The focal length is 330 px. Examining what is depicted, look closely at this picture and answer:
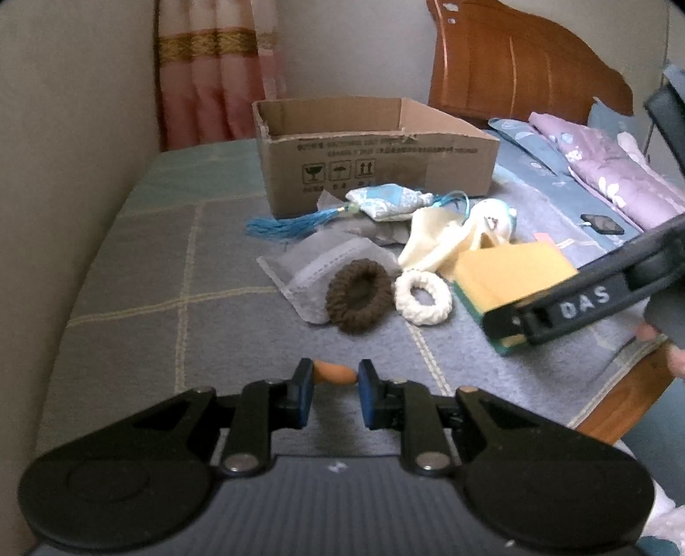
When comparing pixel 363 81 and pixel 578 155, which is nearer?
pixel 578 155

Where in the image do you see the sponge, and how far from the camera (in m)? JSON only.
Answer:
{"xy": [511, 271], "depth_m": 0.204}

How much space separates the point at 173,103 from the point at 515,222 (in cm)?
71.9

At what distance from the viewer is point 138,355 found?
17.2 centimetres

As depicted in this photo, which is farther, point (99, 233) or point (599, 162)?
point (599, 162)

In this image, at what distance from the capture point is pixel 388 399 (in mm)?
103

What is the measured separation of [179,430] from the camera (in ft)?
0.213

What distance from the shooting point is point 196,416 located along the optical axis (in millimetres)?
74

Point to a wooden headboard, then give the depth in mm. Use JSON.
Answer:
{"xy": [516, 65], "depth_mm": 1025}

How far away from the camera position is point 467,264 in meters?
0.207

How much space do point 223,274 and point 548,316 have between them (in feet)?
0.702

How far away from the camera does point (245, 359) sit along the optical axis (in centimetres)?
17.9

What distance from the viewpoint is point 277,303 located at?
215 mm

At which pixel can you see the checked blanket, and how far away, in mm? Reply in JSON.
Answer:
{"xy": [166, 267], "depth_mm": 239}

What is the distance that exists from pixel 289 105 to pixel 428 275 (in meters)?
0.371

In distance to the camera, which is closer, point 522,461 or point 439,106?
point 522,461

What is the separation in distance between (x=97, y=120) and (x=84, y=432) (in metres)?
0.348

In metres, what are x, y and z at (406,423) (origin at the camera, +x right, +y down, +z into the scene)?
(0.016, 0.037, 0.076)

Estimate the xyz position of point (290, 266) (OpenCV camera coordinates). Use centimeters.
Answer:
(-3.4, -0.8, 21.4)

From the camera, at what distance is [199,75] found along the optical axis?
57.7 cm

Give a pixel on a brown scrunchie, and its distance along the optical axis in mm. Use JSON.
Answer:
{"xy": [358, 295], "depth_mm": 205}

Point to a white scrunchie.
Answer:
(424, 297)
